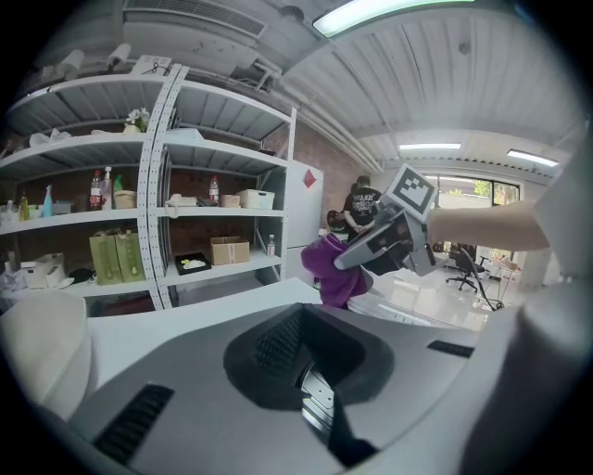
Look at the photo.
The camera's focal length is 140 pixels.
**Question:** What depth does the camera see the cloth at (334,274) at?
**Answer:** The cloth at (334,274) sits about 22.0cm away.

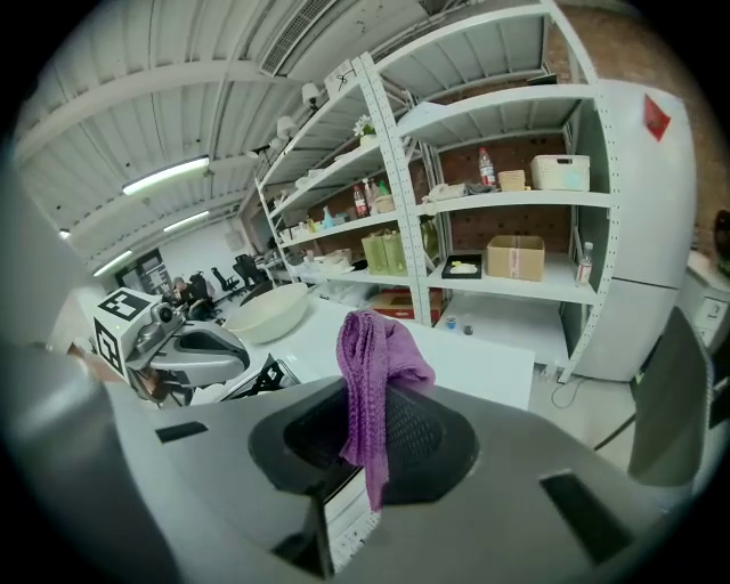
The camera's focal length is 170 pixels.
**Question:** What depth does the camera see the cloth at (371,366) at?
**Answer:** The cloth at (371,366) sits about 9.2cm away.

